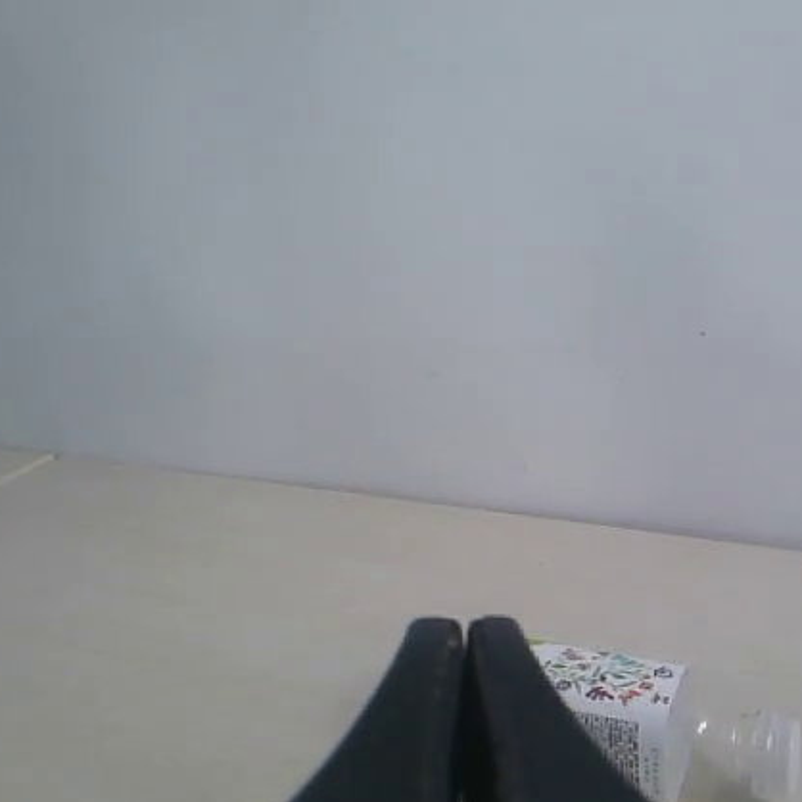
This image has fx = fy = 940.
Estimate how far the white cap near (776, 733) lies from the bottle near (695, 758) in the physical scene.
A. 2.7 inches B. 4.2 inches
Answer:
A. 2.7 inches
What depth does the camera see the white cap near (776, 733) at?
A. 18.3 inches B. 38.4 inches
Answer:
A. 18.3 inches
How wide does the white cap near (776, 733) measure?
A. 0.5 inches B. 0.9 inches C. 1.8 inches
Answer:
B. 0.9 inches
Need to know how long the white cap near (776, 733) is before moving on.
A. 1.6 inches B. 0.3 inches C. 0.5 inches D. 0.9 inches
Answer:
A. 1.6 inches
